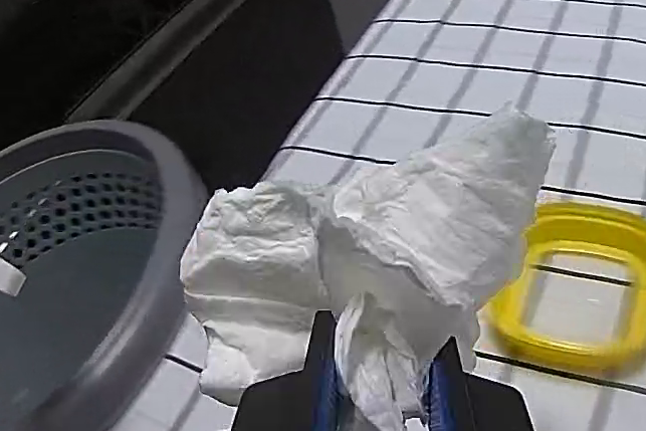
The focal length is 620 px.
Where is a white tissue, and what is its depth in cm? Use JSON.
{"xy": [351, 253], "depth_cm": 12.4}
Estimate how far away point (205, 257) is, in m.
0.129
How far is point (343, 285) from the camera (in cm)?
12.6
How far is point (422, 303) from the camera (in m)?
0.121
